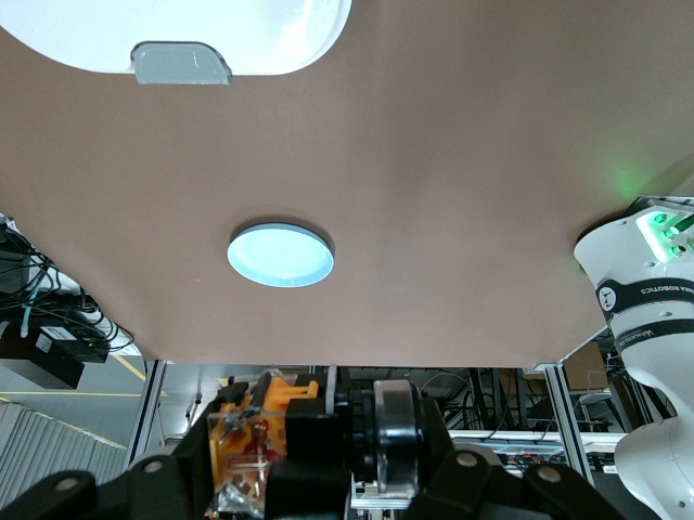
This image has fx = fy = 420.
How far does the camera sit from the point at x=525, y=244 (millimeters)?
741 mm.
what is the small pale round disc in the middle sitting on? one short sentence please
it's sitting on the brown tabletop.
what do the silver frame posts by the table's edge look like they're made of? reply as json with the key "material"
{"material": "metal"}
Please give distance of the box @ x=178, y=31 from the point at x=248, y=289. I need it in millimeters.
647 mm.
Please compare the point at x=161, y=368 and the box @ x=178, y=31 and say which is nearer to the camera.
The box @ x=178, y=31.
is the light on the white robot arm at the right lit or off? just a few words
lit up
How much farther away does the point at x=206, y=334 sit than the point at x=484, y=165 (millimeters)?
497 mm.
